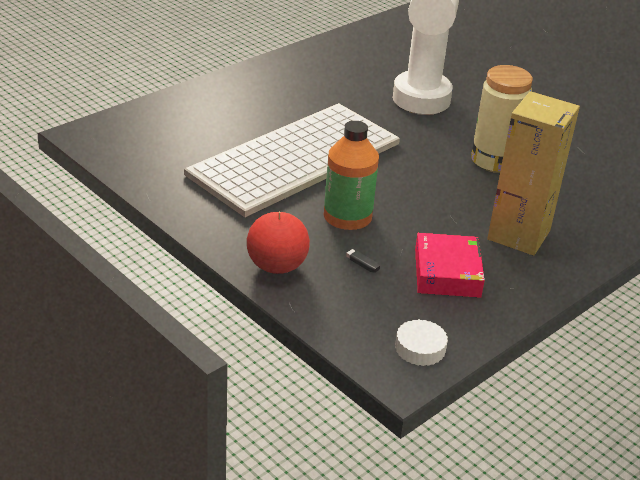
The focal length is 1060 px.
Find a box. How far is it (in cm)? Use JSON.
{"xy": [532, 171], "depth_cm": 131.0}
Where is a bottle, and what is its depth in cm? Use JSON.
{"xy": [351, 179], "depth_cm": 134.8}
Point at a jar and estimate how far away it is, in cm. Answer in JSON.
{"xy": [497, 113], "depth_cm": 147.0}
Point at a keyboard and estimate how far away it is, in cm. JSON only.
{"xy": [280, 160], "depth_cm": 149.0}
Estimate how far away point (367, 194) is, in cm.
137.1
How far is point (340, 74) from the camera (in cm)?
174.4
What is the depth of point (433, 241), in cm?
133.9
